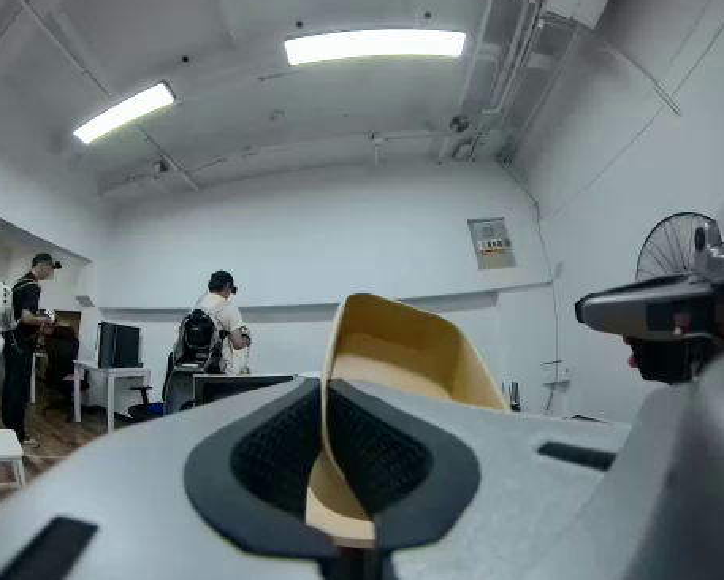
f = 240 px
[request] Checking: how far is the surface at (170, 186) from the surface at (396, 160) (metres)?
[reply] 2.9
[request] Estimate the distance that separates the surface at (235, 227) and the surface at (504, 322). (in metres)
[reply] 3.0
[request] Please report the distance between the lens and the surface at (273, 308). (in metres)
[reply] 2.3
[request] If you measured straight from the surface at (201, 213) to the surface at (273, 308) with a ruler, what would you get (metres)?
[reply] 1.5
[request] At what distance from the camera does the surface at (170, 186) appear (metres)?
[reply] 2.3
